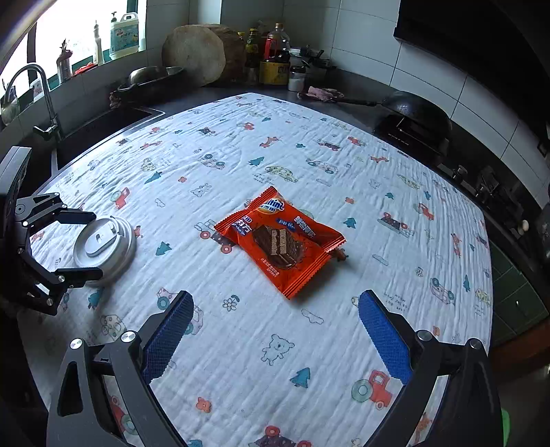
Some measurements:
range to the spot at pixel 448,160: 497 millimeters.
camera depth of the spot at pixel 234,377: 136 millimeters.
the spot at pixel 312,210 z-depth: 256 millimeters.
